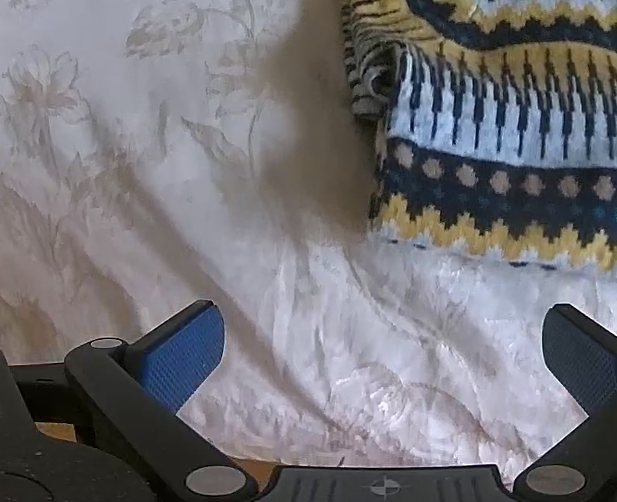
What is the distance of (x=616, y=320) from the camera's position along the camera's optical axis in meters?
0.261

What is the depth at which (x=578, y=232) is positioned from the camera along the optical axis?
0.821ft

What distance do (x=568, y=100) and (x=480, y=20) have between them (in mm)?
72

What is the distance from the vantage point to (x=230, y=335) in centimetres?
28.6

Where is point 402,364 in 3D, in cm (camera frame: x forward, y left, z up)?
(27.2, -4.4, -5.5)

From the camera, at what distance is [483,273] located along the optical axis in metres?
0.274

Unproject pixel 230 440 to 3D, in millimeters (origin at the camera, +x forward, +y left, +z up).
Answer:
(274, 40, -94)

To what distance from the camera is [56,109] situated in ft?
1.099

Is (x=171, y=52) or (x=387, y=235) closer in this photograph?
(x=387, y=235)

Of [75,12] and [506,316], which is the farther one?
[75,12]

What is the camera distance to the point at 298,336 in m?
0.281

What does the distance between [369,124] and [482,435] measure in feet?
0.573

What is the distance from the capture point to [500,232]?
25.2 centimetres

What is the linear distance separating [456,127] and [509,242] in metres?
0.060

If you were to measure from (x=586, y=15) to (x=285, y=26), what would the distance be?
0.185 m

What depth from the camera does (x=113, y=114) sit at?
0.333 metres

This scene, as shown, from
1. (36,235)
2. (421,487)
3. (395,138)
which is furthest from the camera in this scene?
(36,235)

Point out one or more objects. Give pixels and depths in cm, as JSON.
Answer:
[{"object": "sweater", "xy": [534, 97], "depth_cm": 26.1}]
